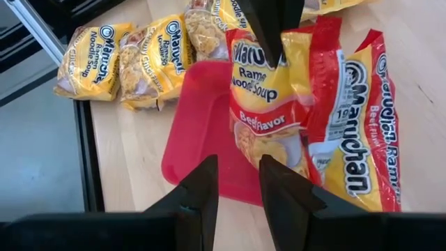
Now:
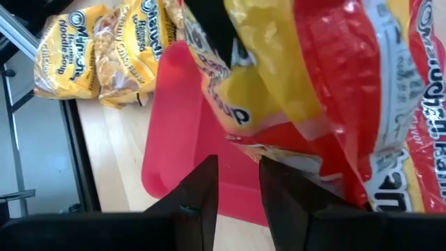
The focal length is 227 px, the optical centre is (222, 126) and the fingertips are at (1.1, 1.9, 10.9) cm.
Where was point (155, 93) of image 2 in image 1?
[179, 99]
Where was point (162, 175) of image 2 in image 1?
[176, 168]
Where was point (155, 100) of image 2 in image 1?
[178, 105]
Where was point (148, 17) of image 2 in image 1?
[171, 38]
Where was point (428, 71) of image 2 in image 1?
[382, 99]
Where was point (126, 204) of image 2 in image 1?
[131, 201]
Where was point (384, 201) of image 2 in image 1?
[353, 183]
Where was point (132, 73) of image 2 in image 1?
[154, 82]
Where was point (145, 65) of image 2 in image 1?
[166, 77]
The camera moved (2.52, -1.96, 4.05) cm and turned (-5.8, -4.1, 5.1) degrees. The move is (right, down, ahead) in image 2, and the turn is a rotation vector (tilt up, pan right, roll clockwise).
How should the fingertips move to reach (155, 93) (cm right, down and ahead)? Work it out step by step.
Same point in image 1: (179, 99)
Lens distortion: small
Corrected for the turn = (179, 99) rotated by (5.8, 4.1, -5.1) degrees = (192, 79)
Shift in x = 192 − 155 = 37 px
Pixels from centre = 192 − 222 = -30 px
Depth = (focal length × move right − pixels from centre × move ahead) ÷ shift = (227 × 2.52 − (-30) × 4.05) ÷ 37 = (572.04 − (-121.5)) ÷ 37 = 693.54 ÷ 37 = 18.7 cm
Right of the camera = (x − centre x) × depth ÷ focal length = (155 − 222) × 18.7 ÷ 227 = -5.5 cm
Down from the camera = (y − centre y) × depth ÷ focal length = (93 − 126) × 18.7 ÷ 227 = -2.7 cm
Offset = (right, down, depth) − fingertips = (-5.5, -2.7, 18.7) − (1.1, 1.9, 10.9) = (-6.6, -4.6, 7.8) cm
Between the fingers? no
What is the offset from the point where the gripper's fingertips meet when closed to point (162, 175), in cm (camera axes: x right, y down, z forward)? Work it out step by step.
Same point in image 1: (176, 168)
Lens distortion: small
Corrected for the turn = (176, 168) rotated by (5.8, 4.1, -5.1) degrees = (196, 147)
Shift in x = 196 − 162 = 34 px
Pixels from centre = 196 − 222 = -26 px
Depth = (focal length × move right − pixels from centre × move ahead) ÷ shift = (227 × 2.52 − (-26) × 4.05) ÷ 34 = (572.04 − (-105.3)) ÷ 34 = 677.34 ÷ 34 = 19.9 cm
Right of the camera = (x − centre x) × depth ÷ focal length = (162 − 222) × 19.9 ÷ 227 = -5.3 cm
Down from the camera = (y − centre y) × depth ÷ focal length = (175 − 126) × 19.9 ÷ 227 = 4.3 cm
Offset = (right, down, depth) − fingertips = (-5.3, 4.3, 19.9) − (1.1, 1.9, 10.9) = (-6.4, 2.4, 9.0) cm
Between the fingers? no
